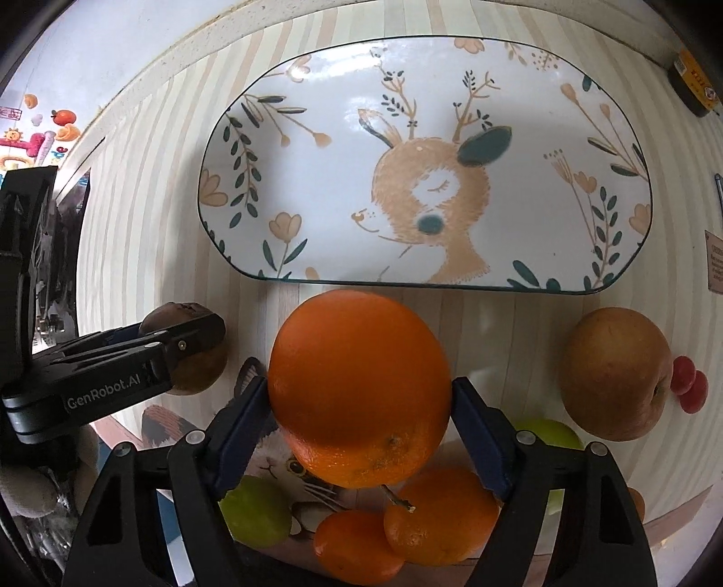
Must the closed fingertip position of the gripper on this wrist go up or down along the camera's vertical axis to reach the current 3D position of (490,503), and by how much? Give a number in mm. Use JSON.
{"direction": "down", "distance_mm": 63}

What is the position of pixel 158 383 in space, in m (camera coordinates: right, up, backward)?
(-0.083, -0.031, -0.091)

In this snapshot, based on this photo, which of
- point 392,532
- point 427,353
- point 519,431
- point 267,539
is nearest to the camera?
point 519,431

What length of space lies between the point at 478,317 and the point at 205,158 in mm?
197

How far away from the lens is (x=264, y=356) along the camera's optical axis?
17.4 cm

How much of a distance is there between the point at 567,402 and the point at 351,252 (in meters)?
0.131

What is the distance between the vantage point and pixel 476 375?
138 millimetres

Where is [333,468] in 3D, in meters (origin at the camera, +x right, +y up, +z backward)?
(-0.009, -0.059, -0.089)

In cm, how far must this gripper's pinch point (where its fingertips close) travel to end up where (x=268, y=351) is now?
7.4

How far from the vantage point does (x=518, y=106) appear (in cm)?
11.3

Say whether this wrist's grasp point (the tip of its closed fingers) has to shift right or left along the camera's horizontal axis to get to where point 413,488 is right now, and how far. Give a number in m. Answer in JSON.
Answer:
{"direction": "right", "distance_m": 0.027}

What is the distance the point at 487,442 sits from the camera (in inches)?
2.71

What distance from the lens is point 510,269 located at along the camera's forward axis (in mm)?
112

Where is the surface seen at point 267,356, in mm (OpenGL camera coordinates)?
(-60, -32, -173)

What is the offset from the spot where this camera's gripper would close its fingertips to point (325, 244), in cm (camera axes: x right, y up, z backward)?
(-1.9, 7.0, -1.6)

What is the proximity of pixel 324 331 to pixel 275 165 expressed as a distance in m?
0.124

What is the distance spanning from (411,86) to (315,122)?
6.5cm

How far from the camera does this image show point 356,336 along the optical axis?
0.090 meters

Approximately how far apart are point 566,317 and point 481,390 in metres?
0.063

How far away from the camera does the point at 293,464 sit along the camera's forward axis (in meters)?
0.173

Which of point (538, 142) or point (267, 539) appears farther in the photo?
point (267, 539)

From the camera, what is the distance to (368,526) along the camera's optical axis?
13.0cm

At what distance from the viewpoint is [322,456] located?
8.9 cm

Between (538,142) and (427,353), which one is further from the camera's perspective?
(538,142)

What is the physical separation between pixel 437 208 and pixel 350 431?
11.1cm

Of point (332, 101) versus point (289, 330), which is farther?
point (332, 101)

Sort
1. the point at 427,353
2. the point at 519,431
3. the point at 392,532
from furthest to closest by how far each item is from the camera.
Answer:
the point at 392,532
the point at 427,353
the point at 519,431
